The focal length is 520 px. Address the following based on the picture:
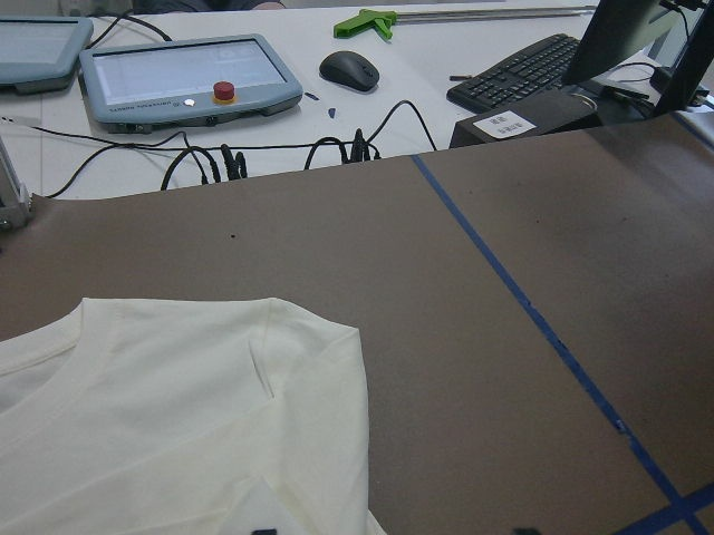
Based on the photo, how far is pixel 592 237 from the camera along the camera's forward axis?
0.513m

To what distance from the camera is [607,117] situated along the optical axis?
807 millimetres

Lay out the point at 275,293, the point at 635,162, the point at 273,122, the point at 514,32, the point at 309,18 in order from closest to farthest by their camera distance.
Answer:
1. the point at 275,293
2. the point at 635,162
3. the point at 273,122
4. the point at 309,18
5. the point at 514,32

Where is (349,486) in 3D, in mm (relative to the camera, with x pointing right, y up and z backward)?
(-5, -130, -311)

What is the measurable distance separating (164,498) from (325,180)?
329mm

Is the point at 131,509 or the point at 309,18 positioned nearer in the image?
the point at 131,509

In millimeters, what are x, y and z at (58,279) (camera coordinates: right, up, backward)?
(-228, -7, -395)

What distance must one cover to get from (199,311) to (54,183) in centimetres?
37.2

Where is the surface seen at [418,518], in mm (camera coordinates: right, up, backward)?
(36, -146, -305)

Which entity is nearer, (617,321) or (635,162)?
(617,321)

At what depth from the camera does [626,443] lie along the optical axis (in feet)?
1.170

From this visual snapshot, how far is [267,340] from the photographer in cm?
38.0

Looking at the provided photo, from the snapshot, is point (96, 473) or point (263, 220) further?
point (263, 220)

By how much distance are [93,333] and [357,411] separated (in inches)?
7.64

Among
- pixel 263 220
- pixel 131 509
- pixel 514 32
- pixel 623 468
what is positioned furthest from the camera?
pixel 514 32

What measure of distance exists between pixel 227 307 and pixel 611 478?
0.293 m

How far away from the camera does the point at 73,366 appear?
346mm

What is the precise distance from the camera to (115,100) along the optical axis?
714mm

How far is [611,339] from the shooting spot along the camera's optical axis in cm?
42.2

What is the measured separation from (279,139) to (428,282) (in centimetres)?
40.7

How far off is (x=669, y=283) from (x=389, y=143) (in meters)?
0.436

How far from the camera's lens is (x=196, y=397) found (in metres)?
0.341

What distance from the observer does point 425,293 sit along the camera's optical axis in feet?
1.418
